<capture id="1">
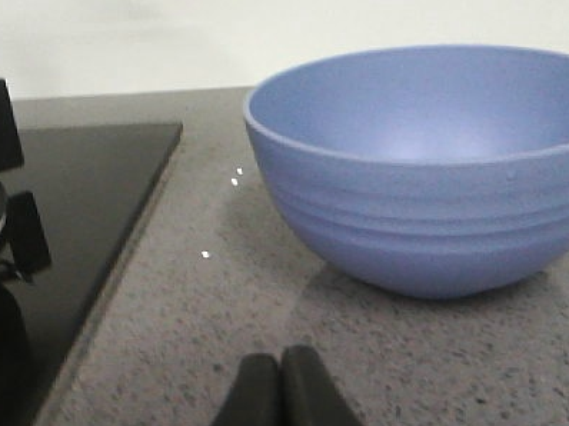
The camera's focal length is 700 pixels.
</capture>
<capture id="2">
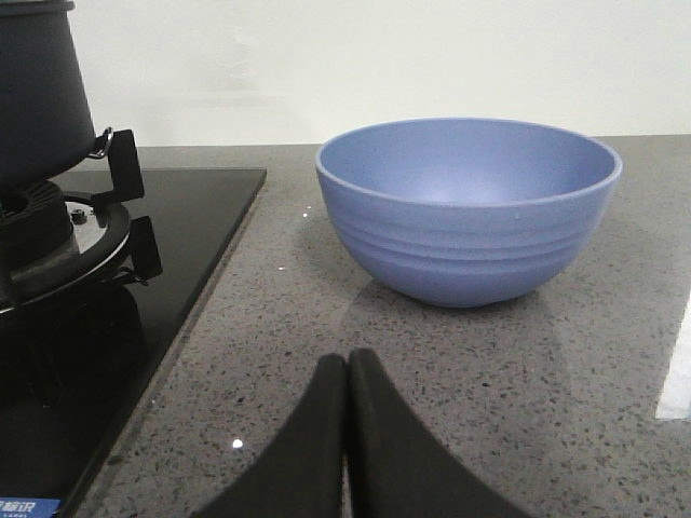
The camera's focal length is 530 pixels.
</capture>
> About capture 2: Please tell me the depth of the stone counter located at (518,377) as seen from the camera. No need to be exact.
The stone counter located at (518,377) lies at roughly 23 cm from the camera.
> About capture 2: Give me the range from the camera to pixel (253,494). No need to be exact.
Pixel (253,494) sits 7 cm from the camera.
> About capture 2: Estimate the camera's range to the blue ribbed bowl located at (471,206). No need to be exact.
Looking through the camera, the blue ribbed bowl located at (471,206) is about 21 cm away.
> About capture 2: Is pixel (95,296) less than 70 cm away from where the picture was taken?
Yep
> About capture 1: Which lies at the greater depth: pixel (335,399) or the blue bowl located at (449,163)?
Of pixel (335,399) and the blue bowl located at (449,163), the more remote from the camera is the blue bowl located at (449,163).
